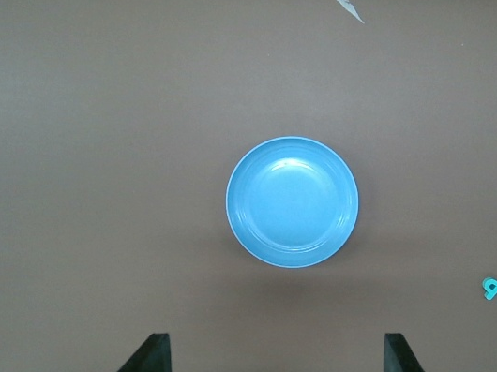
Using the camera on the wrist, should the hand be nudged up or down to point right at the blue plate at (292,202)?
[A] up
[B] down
A
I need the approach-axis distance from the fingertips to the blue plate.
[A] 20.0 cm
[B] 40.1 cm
B
